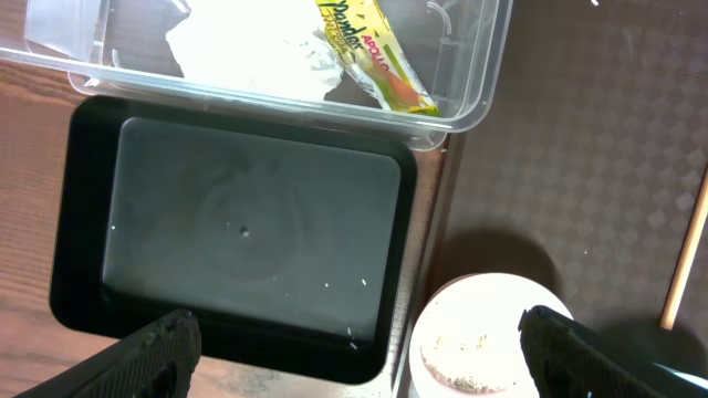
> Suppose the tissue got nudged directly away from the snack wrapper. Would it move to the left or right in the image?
left
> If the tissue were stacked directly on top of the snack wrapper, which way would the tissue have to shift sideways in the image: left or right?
right
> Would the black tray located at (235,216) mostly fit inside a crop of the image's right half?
no
